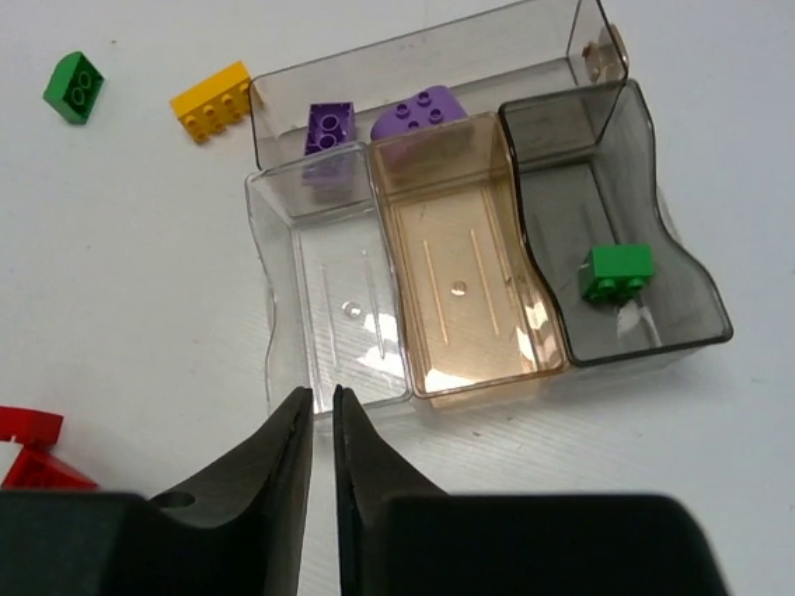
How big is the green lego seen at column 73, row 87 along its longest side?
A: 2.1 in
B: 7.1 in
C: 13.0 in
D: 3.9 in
A
